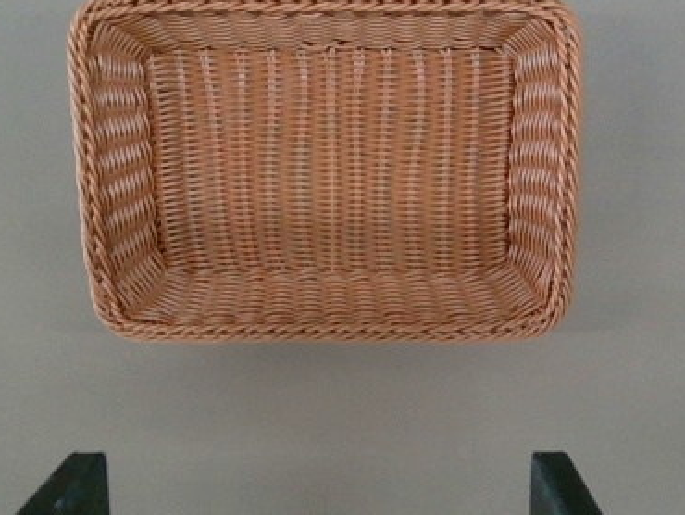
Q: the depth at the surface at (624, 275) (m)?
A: 0.561 m
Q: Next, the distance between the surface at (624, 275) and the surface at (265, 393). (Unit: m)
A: 0.302 m
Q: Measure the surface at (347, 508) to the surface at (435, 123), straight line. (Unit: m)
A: 0.328 m
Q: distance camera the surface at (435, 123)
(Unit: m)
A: 0.531 m
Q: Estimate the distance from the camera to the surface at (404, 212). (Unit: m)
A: 0.550 m
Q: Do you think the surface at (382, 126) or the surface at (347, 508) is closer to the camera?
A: the surface at (382, 126)
